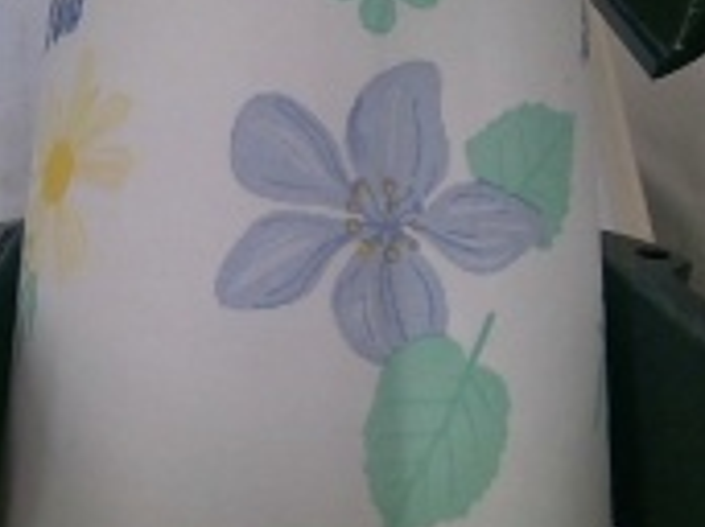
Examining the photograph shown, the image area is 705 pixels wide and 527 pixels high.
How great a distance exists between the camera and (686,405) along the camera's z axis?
0.08 meters

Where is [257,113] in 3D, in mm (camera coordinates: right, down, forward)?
(-8, -12, 69)

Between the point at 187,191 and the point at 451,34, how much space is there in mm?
24

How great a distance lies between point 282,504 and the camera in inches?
2.66

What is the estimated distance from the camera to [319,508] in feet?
0.22

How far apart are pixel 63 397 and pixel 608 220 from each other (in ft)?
0.59

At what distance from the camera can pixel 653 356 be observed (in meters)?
0.09

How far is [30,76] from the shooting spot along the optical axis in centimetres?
22.3

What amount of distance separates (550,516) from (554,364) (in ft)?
0.04

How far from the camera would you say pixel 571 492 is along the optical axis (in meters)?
0.08

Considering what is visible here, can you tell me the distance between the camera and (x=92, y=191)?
0.239 feet

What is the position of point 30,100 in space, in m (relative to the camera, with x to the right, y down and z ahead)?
(-0.083, -0.042, 0.221)

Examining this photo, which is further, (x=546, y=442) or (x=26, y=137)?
(x=26, y=137)

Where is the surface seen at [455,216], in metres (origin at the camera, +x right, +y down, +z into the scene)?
(0.008, -0.004, 0.072)

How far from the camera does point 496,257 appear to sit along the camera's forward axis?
2.91 inches

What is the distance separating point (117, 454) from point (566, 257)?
0.04 m

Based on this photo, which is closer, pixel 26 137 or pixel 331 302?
pixel 331 302

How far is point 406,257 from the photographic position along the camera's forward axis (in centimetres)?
7.1

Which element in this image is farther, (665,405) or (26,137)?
(26,137)

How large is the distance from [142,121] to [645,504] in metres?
0.06
